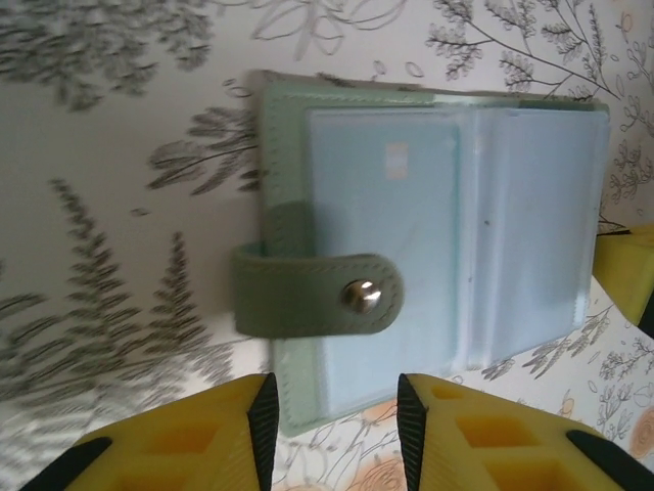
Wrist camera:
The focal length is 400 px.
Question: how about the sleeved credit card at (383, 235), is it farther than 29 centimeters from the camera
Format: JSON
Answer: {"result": false}

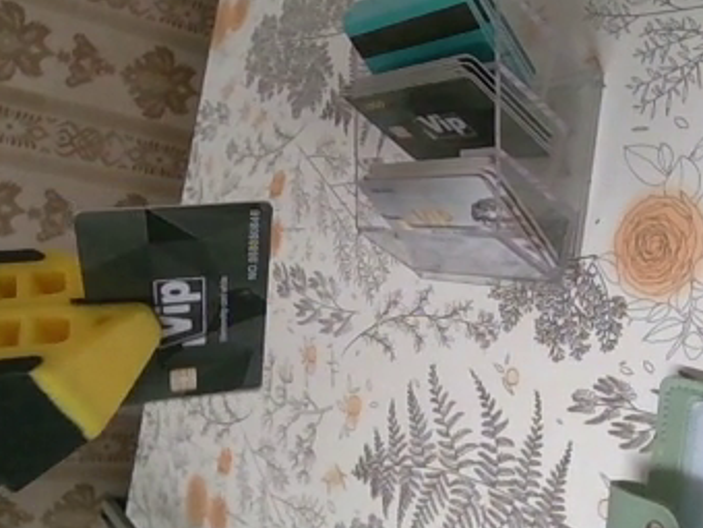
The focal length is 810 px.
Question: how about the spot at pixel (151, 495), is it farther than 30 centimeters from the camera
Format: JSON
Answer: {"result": true}

